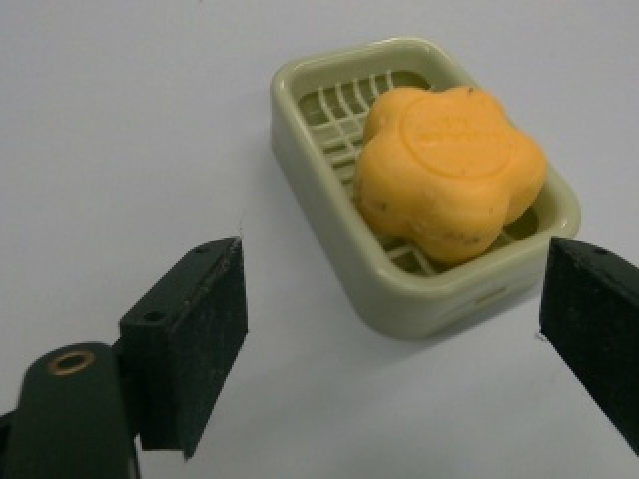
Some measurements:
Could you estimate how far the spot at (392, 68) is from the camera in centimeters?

20 cm.

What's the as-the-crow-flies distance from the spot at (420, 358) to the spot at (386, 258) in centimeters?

4 cm.

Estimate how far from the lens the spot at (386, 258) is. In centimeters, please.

14 cm.

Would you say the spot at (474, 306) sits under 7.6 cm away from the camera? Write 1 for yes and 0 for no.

0

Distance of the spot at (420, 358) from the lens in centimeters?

15 cm.

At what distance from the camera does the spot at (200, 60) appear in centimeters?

23 cm.

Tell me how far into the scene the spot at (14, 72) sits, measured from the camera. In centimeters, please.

22 cm.

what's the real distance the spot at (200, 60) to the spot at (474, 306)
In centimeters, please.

19 cm.

